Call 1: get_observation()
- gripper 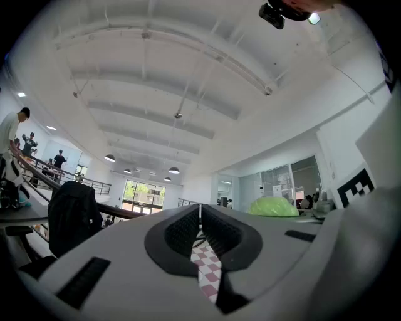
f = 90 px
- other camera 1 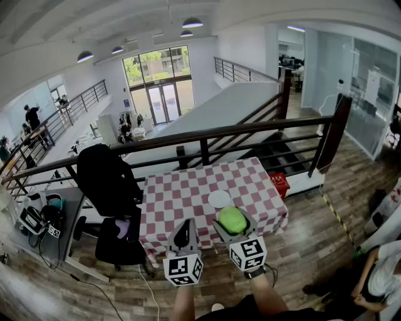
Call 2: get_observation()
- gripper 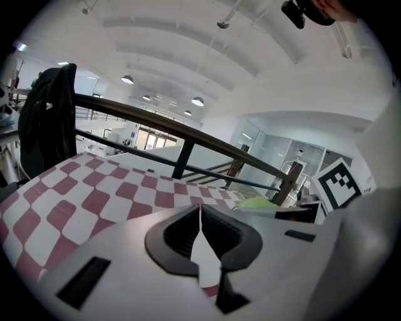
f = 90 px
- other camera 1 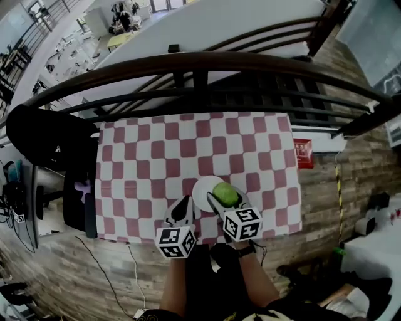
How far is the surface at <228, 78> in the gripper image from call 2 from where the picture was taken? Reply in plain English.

It's about 9.5 feet away.

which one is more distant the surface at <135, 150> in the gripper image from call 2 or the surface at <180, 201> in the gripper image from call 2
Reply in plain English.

The surface at <135, 150> in the gripper image from call 2 is deeper.

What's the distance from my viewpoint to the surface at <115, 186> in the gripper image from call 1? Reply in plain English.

I'd say 17.4 feet.

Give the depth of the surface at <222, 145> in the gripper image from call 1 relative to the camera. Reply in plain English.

The camera is 10.7 feet from the surface at <222, 145> in the gripper image from call 1.

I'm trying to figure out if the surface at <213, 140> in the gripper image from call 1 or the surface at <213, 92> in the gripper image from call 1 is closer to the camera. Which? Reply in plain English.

The surface at <213, 92> in the gripper image from call 1 is closer.

